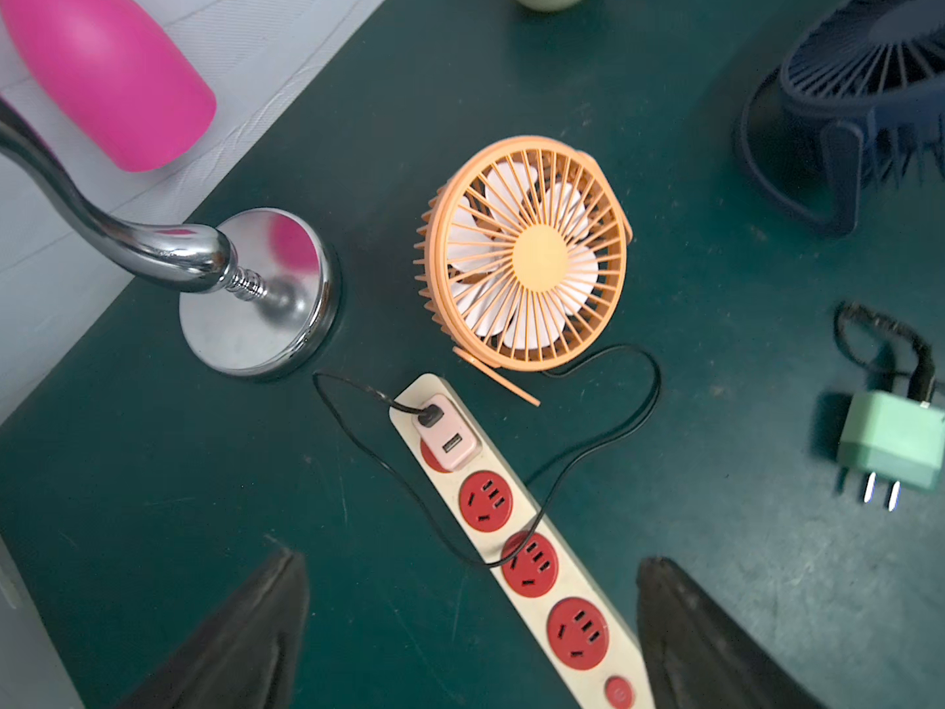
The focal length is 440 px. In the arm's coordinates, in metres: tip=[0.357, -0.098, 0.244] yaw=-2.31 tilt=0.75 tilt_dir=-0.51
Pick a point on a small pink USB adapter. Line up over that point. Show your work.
Small pink USB adapter: pixel (443, 434)
Where the gripper would land: (539, 492)
Error right in the picture ≈ -0.061 m
Error up in the picture ≈ 0.037 m
Picture right, in the arm's axes = (cos(yaw), sin(yaw)) = (cos(-2.31), sin(-2.31)) = (-0.674, -0.739)
Picture up, in the arm's axes = (-sin(yaw), cos(yaw)) = (0.739, -0.674)
Move = error right × picture right + error up × picture up = -0.061 × (-0.674, -0.739) + 0.037 × (0.739, -0.674) = (0.068, 0.020) m
New position = tip + move = (0.357, -0.098) + (0.068, 0.020) = (0.425, -0.078) m
Length of the move = √(0.068² + 0.020²) = 0.071 m
Lined up before the move (within 0.02 m)? 0.071 ≥ 0.02, so no
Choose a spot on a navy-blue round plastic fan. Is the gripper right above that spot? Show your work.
Navy-blue round plastic fan: pixel (940, 57)
Where the gripper would land: (539, 492)
Error right in the picture ≈ 0.216 m
Error up in the picture ≈ 0.207 m
Picture right, in the arm's axes = (cos(yaw), sin(yaw)) = (cos(-2.31), sin(-2.31)) = (-0.674, -0.739)
Picture up, in the arm's axes = (-sin(yaw), cos(yaw)) = (0.739, -0.674)
Move = error right × picture right + error up × picture up = 0.216 × (-0.674, -0.739) + 0.207 × (0.739, -0.674) = (0.007, -0.299) m
New position = tip + move = (0.357, -0.098) + (0.007, -0.299) = (0.364, -0.397) m
Length of the move = √(0.007² + (-0.299)²) = 0.299 m
Lined up (within 0.02 m)? 0.299 ≥ 0.02, so no
